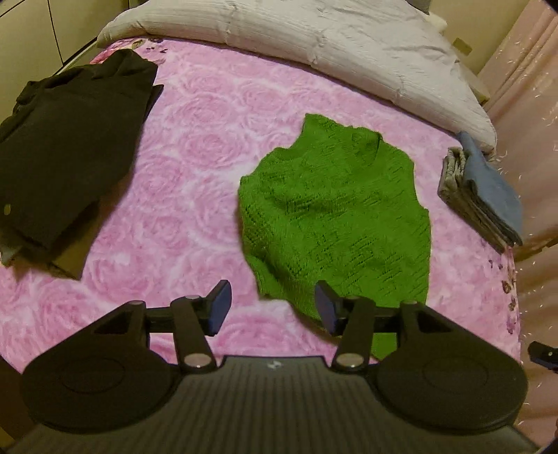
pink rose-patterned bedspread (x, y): (195, 164)
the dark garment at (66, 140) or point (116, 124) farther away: Point (116, 124).
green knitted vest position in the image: (335, 217)
